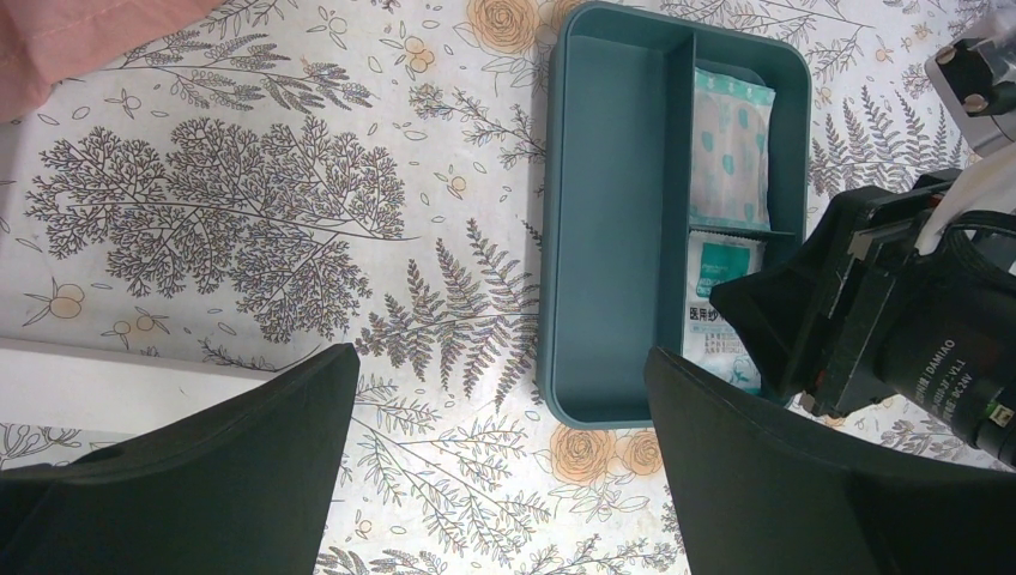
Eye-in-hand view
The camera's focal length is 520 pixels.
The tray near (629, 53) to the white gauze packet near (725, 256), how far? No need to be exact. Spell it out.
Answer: one hundred thirty millimetres
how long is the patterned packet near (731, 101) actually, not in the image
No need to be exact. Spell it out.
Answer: eighty-eight millimetres
